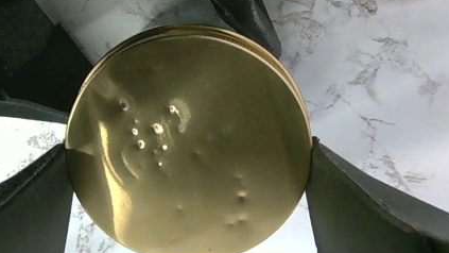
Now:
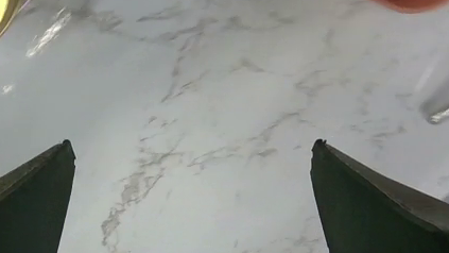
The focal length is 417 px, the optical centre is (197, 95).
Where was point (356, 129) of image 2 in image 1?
out of view
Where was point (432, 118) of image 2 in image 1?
out of view
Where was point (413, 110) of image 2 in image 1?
out of view
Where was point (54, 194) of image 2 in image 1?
on the gripper
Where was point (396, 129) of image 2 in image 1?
out of view
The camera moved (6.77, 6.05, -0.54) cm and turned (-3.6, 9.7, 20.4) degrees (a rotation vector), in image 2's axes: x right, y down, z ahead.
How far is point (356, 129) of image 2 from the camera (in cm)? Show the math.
Match in image 1: out of view, so can't triangulate
Depth ≈ 28.9 cm
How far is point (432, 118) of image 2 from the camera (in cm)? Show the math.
Match in image 1: out of view, so can't triangulate
Depth ≈ 29.5 cm
